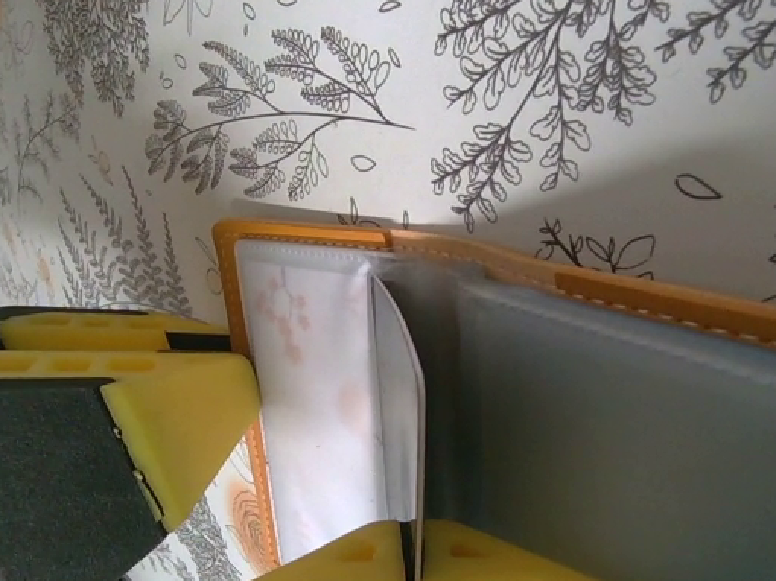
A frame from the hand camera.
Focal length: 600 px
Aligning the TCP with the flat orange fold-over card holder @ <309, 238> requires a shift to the left.
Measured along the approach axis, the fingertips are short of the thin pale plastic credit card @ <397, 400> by 2.2 centimeters.
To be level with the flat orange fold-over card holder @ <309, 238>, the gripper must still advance 5.3 centimeters.
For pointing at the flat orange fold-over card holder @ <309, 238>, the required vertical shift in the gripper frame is up.
